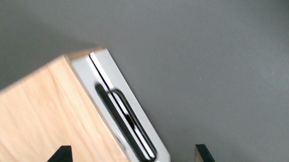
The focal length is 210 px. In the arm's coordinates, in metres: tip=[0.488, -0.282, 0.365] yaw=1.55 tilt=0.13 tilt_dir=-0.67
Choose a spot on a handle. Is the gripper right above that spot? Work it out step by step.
Handle: at (129, 123)
Going straight down, the gripper lands at: (155, 75)
Offset right in the picture ≈ -0.046 m
Offset up in the picture ≈ -0.074 m
Picture right, in the arm's axes = (cos(yaw), sin(yaw)) = (cos(1.55), sin(1.55)) = (0.021, 1.000)
Picture up, in the arm's axes = (-sin(yaw), cos(yaw)) = (-1.000, 0.021)
Move = offset right * picture right + offset up * picture up = -0.046 * (0.021, 1.000) + (-0.074) * (-1.000, 0.021) = (0.073, -0.048) m
New position = tip + move = (0.488, -0.282) + (0.073, -0.048) = (0.561, -0.330) m
Length of the move = sqrt(0.073^2 + (-0.048)^2) = 0.087 m
Lined up (within 0.02 m)? 0.087 >= 0.02, so no
